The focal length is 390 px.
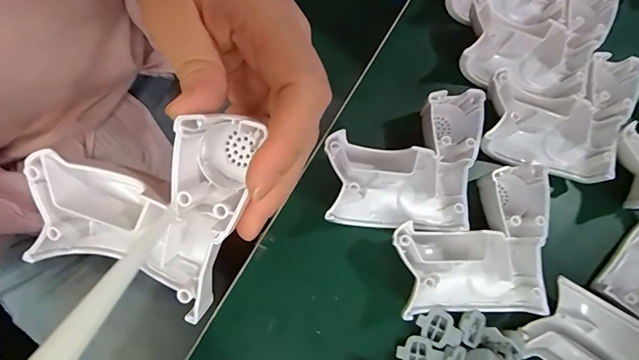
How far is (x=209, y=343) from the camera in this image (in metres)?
0.24

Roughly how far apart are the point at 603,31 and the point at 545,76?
0.05 metres

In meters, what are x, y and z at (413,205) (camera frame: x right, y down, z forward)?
(0.062, 0.017, 0.255)

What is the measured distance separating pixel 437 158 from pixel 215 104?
0.15 meters

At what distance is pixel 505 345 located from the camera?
237 millimetres

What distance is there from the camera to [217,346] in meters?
0.24

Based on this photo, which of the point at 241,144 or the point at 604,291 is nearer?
the point at 241,144

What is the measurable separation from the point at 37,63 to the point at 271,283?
0.608 ft

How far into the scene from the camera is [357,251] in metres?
0.26

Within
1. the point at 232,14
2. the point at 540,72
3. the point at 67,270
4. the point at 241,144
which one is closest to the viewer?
the point at 232,14

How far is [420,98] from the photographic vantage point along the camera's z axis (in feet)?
0.94

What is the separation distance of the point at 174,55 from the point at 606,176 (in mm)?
274

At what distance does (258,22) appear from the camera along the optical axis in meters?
0.15

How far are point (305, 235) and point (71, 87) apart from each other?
0.592 ft

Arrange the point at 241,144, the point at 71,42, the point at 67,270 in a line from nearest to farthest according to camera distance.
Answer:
the point at 241,144 < the point at 71,42 < the point at 67,270

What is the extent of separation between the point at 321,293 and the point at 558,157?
0.20m

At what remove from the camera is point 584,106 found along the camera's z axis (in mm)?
266

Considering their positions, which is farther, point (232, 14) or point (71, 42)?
point (71, 42)

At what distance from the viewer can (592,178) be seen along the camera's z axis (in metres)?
0.27

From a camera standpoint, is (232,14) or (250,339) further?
(250,339)

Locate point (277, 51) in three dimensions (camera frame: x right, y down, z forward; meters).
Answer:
(-0.016, -0.048, 0.145)

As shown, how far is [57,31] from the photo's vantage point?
0.706 ft

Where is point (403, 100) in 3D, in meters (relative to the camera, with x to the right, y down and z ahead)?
(0.063, -0.059, 0.288)
